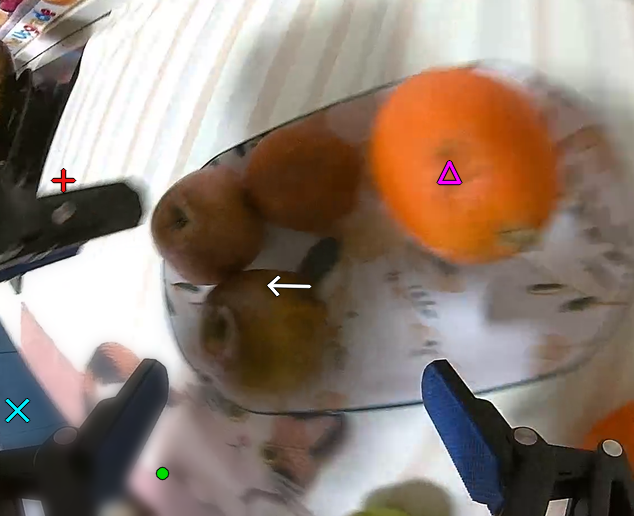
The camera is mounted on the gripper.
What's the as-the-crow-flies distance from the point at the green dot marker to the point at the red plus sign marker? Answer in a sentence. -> My estimate is 14 in.
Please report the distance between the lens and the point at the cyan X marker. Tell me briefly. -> Close to 36 in.
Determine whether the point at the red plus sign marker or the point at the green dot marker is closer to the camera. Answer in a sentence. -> It's the point at the green dot marker.
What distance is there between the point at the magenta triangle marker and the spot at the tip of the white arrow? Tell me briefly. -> Best guess: 4 in.
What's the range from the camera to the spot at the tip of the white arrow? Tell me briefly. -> About 6 in from the camera.
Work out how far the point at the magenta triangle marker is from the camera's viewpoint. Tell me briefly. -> 4 in, roughly.
